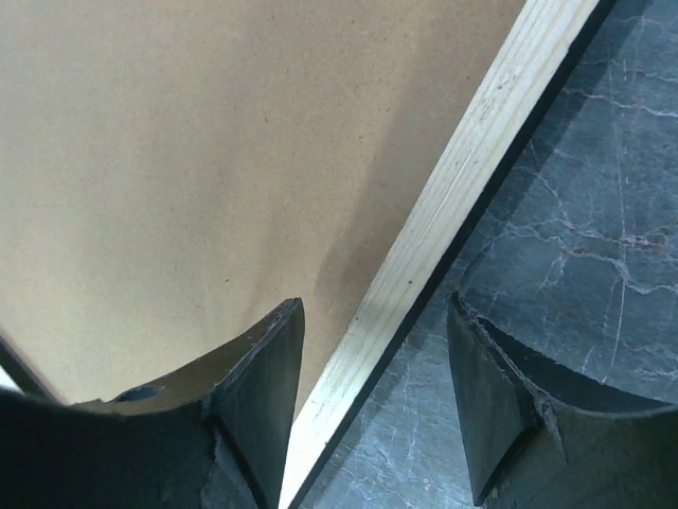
Please compare the surface at x=85, y=171 and the surface at x=670, y=190 and say which is nearer to the camera. Use a full sentence. Between the surface at x=85, y=171 and the surface at x=670, y=190, the one more in the foreground is the surface at x=670, y=190.
Looking at this photo, what's the depth of the surface at x=107, y=222? Use a full sentence. The photo places the surface at x=107, y=222 at a depth of 227 mm.
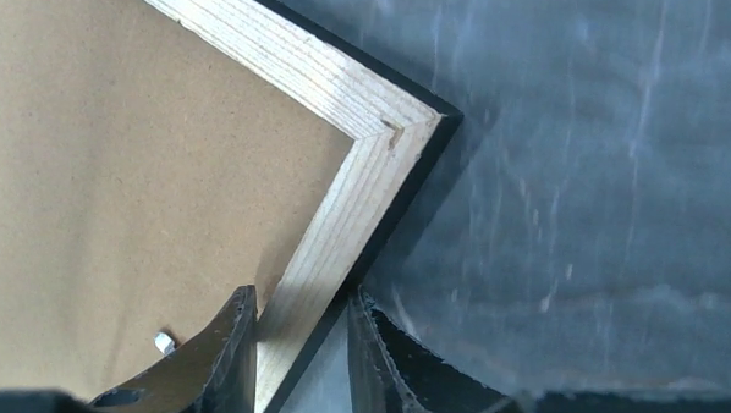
Please compare the surface at x=617, y=186 and the surface at x=295, y=302 and say which is nearer to the camera. Use a full sentence. Between the surface at x=617, y=186 and the surface at x=295, y=302, the one more in the foreground is the surface at x=617, y=186.
Looking at this photo, what's the depth of the surface at x=345, y=317? Use a full sentence. The photo places the surface at x=345, y=317 at a depth of 156 mm.
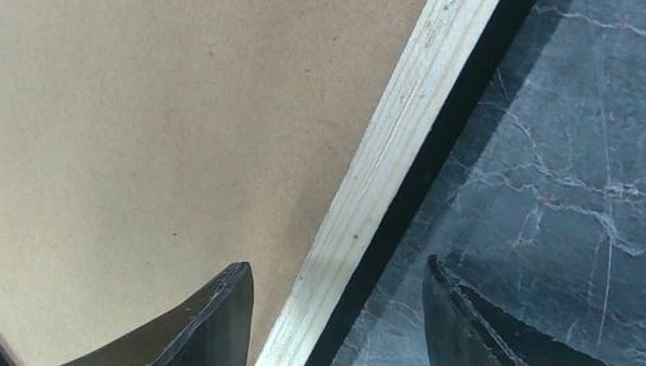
Please compare the surface at x=66, y=62 and the surface at x=235, y=323 and say which is nearer to the camera. Use a full sentence. Between the surface at x=66, y=62 and the surface at x=235, y=323, the one more in the foreground is the surface at x=235, y=323.
Looking at this photo, what's the depth of the surface at x=55, y=87? Use a full sentence. The photo places the surface at x=55, y=87 at a depth of 235 mm.
